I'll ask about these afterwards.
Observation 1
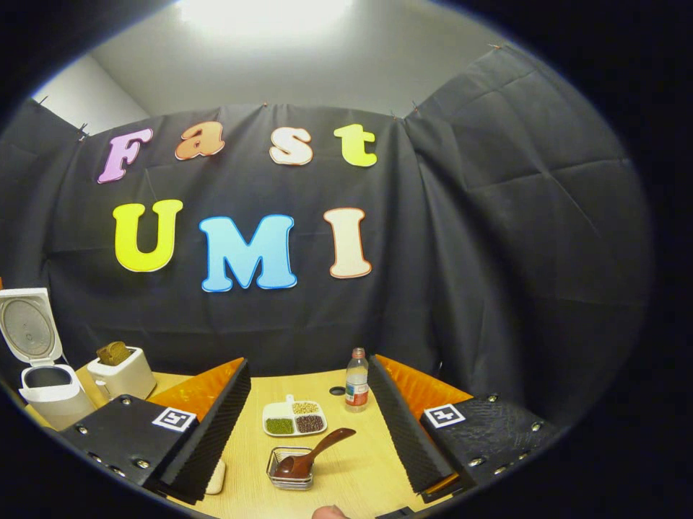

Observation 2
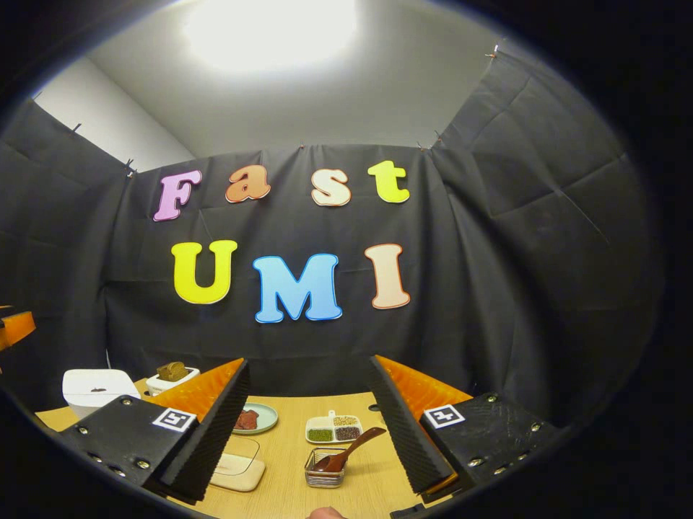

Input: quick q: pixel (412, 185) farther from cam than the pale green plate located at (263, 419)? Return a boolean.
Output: true
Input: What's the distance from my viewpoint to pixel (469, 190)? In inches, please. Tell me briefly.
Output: About 37.1 in from the camera.
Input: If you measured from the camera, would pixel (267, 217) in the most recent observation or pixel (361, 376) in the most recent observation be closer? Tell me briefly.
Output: Pixel (361, 376) in the most recent observation is nearer.
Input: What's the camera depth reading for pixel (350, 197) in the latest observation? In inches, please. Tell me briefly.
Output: Roughly 42.0 in from the viewpoint.
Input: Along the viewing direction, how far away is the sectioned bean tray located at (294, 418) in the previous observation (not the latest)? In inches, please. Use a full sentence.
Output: The camera is 16.6 in from the sectioned bean tray located at (294, 418) in the previous observation (not the latest).
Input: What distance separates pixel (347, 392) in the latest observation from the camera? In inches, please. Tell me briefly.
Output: 31.2 in from the camera.
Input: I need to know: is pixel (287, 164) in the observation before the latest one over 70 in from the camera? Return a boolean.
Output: false
